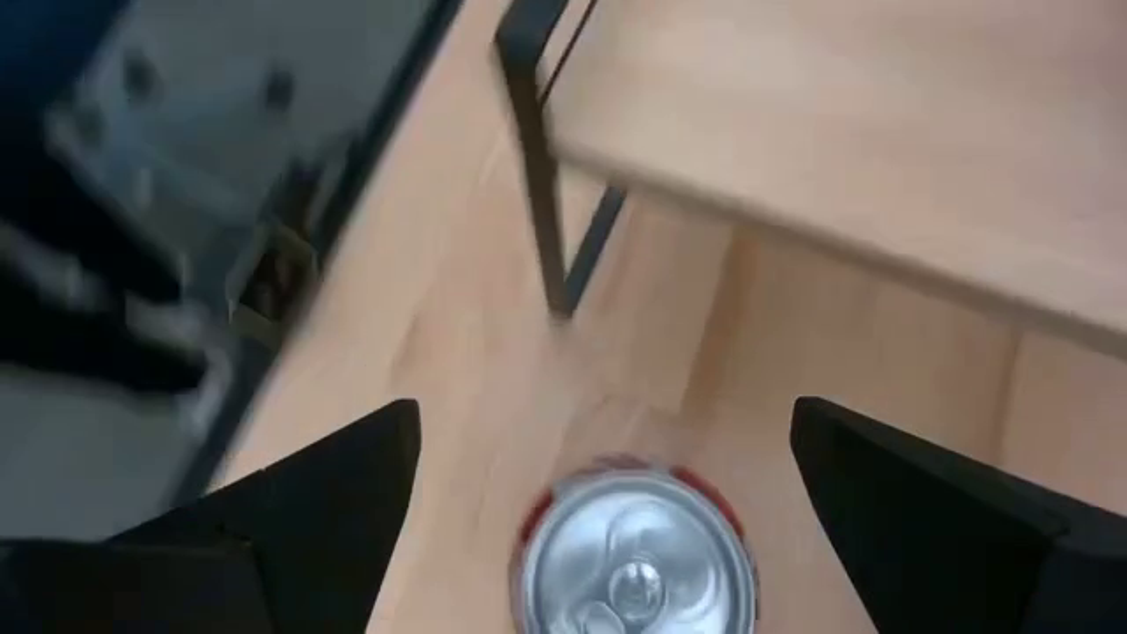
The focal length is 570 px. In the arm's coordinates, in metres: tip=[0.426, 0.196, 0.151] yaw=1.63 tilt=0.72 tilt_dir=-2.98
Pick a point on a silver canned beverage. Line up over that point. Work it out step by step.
Silver canned beverage: pixel (631, 555)
Going straight down, the gripper lands at: (611, 483)
Error right in the picture ≈ 0.003 m
Error up in the picture ≈ -0.026 m
Picture right, in the arm's axes = (cos(yaw), sin(yaw)) = (cos(1.63), sin(1.63)) = (-0.059, 0.998)
Picture up, in the arm's axes = (-sin(yaw), cos(yaw)) = (-0.998, -0.059)
Move = error right × picture right + error up × picture up = 0.003 × (-0.059, 0.998) + (-0.026) × (-0.998, -0.059) = (0.026, 0.005) m
Target = tip + move = (0.426, 0.196) + (0.026, 0.005) = (0.452, 0.201) m
Distance to move = √(0.026² + 0.005²) = 0.026 m
Lined up before moving (within 0.02 m)? 0.026 ≥ 0.02, so no
